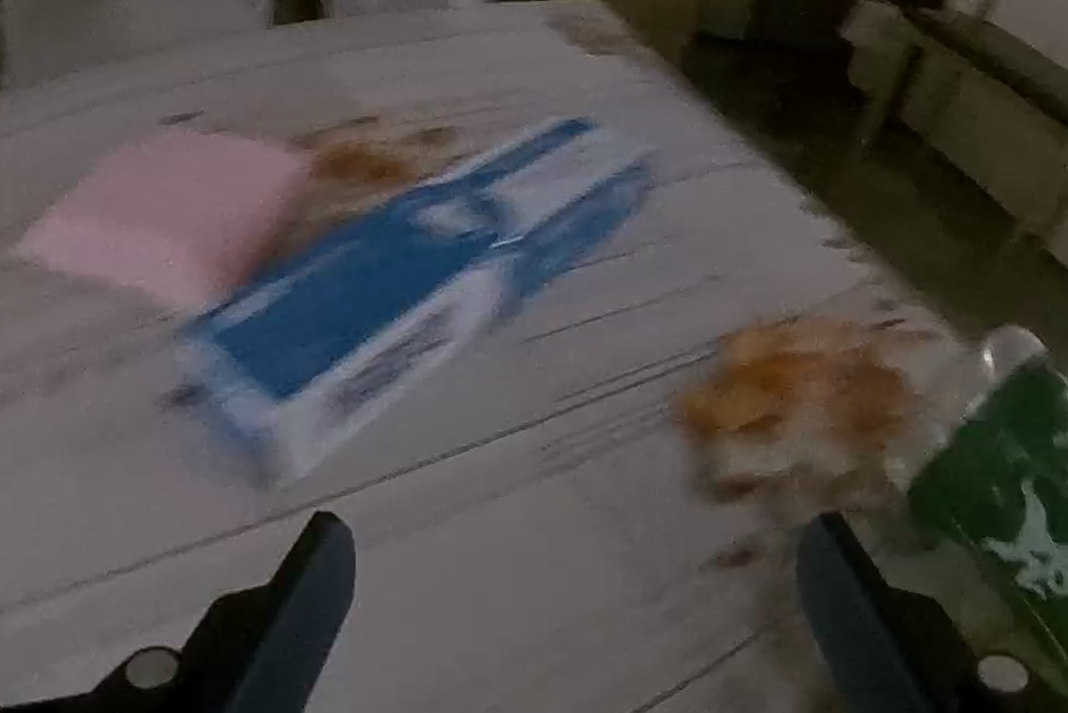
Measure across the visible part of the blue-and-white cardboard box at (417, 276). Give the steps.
True size: about 5.8 cm
Edge pixels: (365, 209), (467, 342)
Apparent size = sqrt((467 - 365)^2 + (342 - 209)^2) = 168 px
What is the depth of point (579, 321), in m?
0.264
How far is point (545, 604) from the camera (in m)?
0.186
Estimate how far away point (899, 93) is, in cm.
145.9
